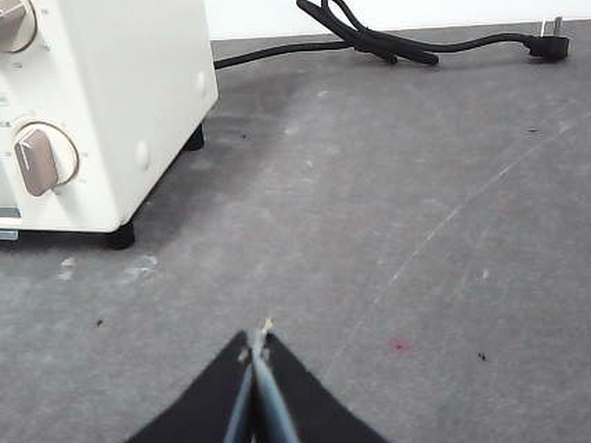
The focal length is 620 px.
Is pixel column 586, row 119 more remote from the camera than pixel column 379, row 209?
Yep.

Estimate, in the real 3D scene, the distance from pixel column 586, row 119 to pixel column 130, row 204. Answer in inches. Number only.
13.8

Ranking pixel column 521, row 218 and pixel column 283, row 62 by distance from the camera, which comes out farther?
pixel column 283, row 62

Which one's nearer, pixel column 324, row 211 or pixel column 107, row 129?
pixel column 107, row 129

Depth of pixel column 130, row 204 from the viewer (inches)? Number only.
14.5

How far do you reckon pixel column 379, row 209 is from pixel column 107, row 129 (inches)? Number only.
7.0

